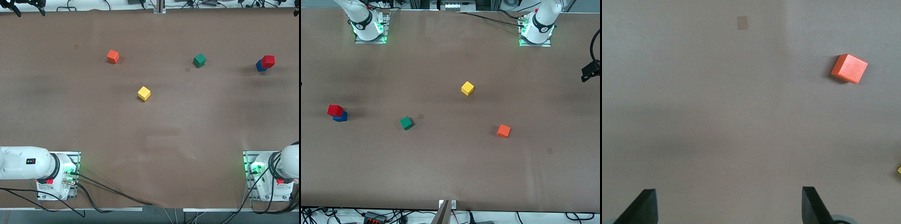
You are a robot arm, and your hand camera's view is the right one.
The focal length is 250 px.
[request] In the approach direction, what's the distance between the fingertips and the orange cube at pixel column 850, row 68?
[reply] 368 mm
[request] How much should the hand move in the plane normal to the approach direction to point right at the orange cube at pixel column 850, row 68?
[reply] 230 mm to the right; 98 mm up
